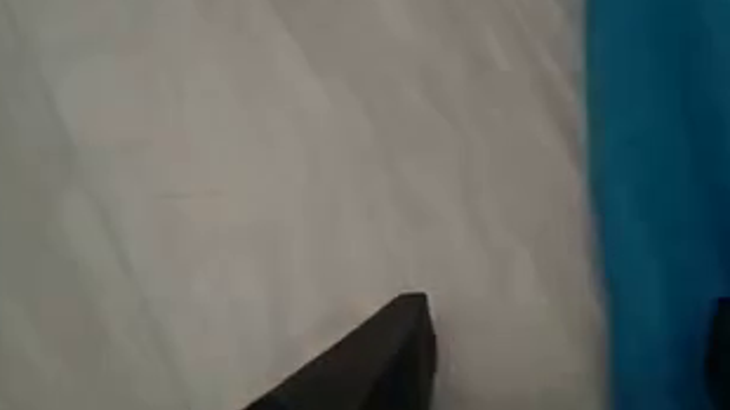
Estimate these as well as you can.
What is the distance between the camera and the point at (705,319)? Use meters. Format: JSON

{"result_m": 0.107}

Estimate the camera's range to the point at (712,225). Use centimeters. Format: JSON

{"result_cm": 10.9}

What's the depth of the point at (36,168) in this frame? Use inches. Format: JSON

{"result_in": 5.4}

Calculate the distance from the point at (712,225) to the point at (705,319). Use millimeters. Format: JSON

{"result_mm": 14}

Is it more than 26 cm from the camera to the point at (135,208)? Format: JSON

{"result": false}

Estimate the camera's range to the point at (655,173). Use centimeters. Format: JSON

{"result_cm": 11.2}

